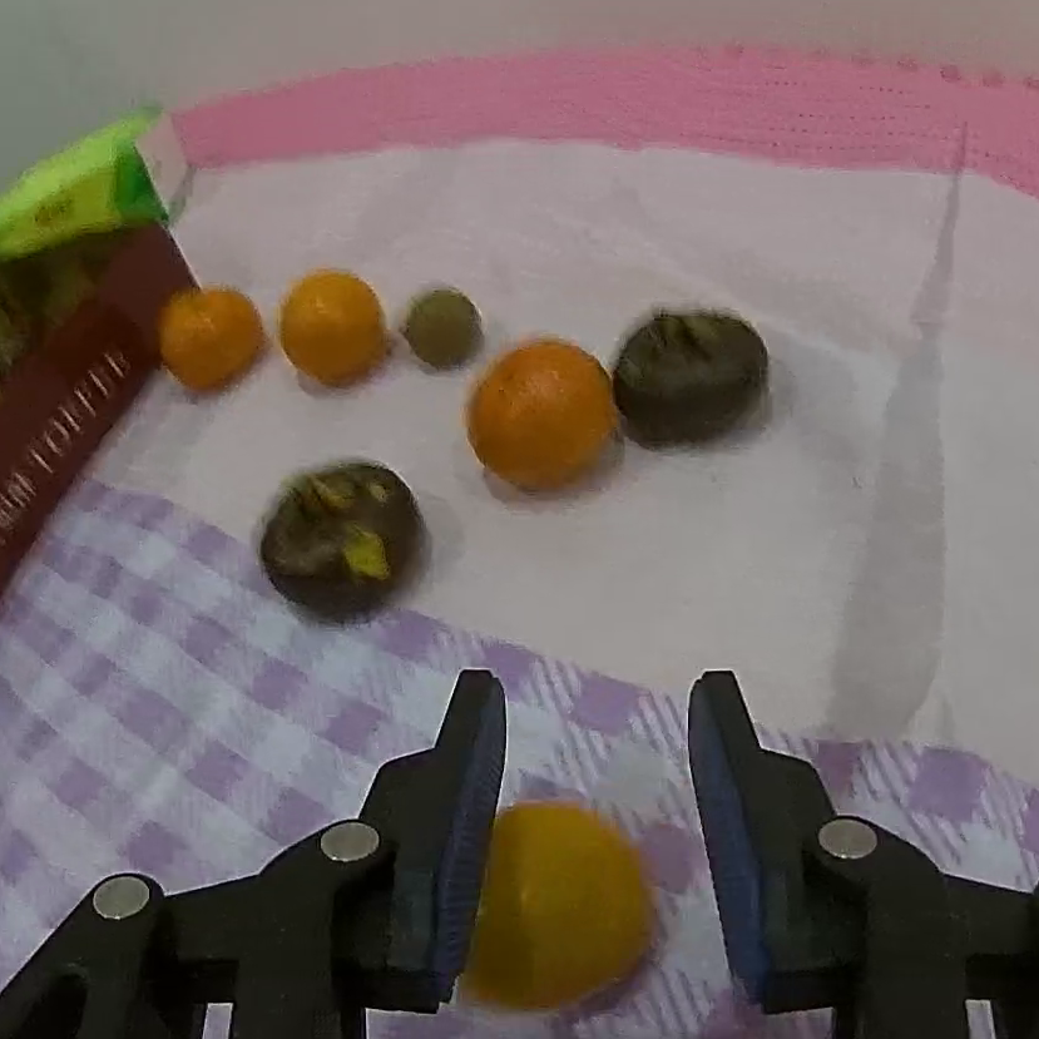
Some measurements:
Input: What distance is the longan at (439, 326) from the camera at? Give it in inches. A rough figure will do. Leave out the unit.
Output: 9
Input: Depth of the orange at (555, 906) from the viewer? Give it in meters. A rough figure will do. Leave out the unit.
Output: 0.10
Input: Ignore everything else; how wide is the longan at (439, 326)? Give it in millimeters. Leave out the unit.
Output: 25
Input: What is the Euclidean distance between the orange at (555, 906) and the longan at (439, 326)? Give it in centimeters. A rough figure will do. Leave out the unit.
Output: 18
